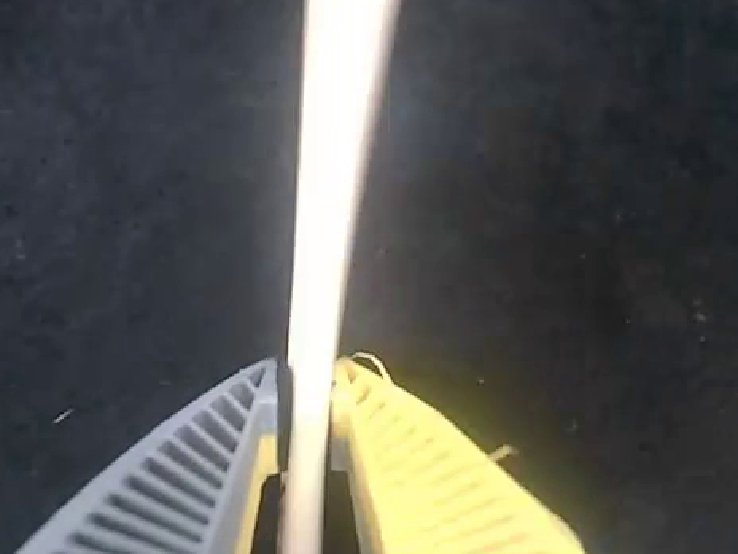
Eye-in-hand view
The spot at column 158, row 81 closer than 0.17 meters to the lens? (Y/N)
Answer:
Y.
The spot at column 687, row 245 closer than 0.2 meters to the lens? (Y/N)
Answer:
Y.
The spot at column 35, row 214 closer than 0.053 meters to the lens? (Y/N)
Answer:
N.
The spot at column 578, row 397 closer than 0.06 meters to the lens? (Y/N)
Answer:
N.
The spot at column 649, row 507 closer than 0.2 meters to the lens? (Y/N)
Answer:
Y.
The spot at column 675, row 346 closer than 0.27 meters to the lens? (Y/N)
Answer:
Y.
